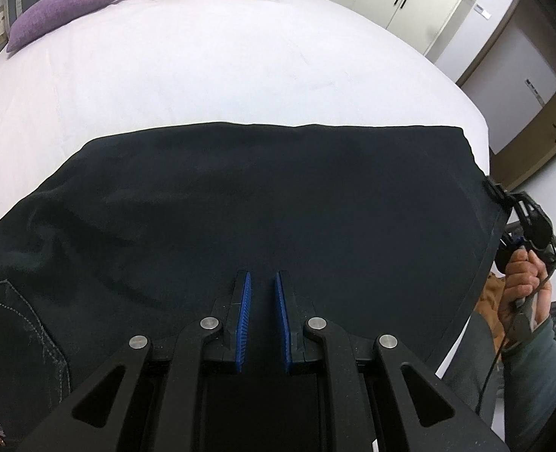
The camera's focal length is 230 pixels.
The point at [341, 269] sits 14 centimetres from the camera.
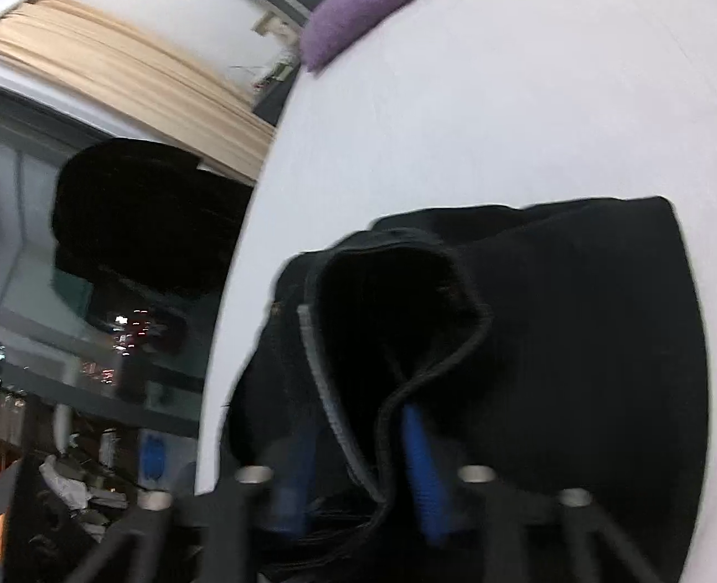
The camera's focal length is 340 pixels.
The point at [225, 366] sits 51 centimetres from the camera.
